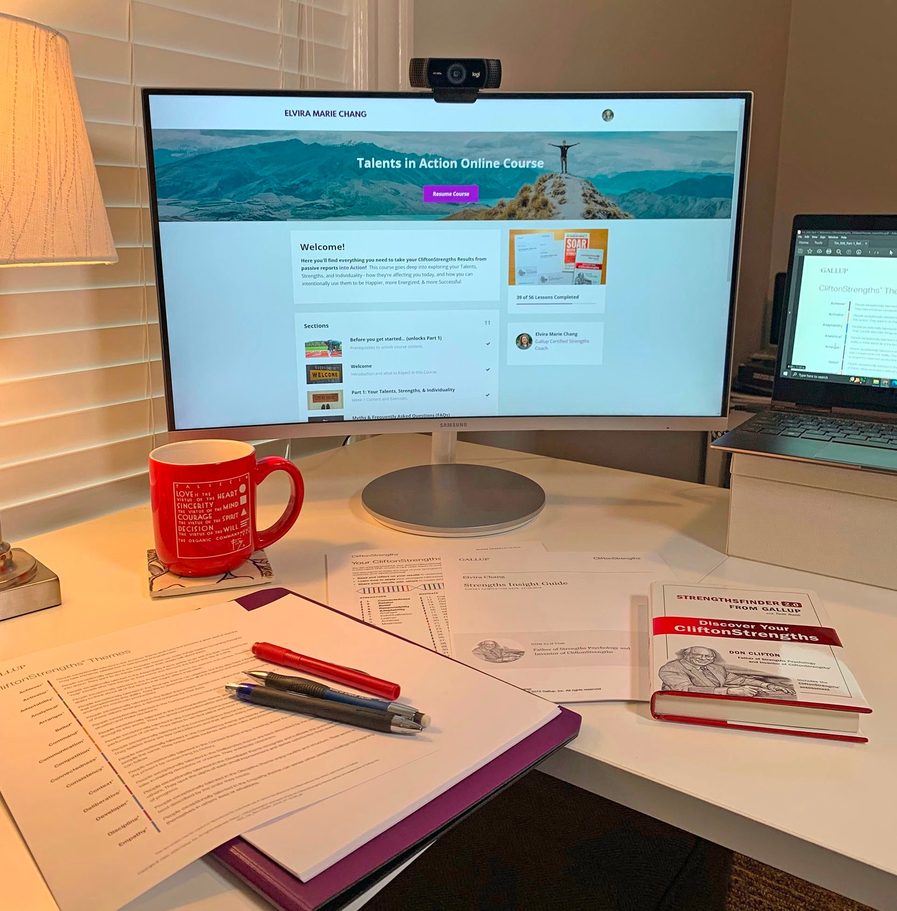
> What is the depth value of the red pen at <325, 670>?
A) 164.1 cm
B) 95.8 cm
B)
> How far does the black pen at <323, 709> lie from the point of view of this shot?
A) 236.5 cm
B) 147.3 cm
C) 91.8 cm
C)
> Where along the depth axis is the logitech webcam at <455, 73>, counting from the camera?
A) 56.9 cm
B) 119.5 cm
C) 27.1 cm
B)
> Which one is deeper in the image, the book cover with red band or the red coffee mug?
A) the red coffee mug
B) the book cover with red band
A)
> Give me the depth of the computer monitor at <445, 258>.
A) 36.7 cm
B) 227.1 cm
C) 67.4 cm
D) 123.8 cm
D)
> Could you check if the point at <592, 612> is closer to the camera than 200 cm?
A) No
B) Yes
B)
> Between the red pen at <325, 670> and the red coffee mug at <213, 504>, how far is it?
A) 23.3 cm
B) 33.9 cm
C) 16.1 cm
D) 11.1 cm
A)
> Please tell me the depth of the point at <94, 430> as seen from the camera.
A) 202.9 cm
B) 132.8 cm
B)
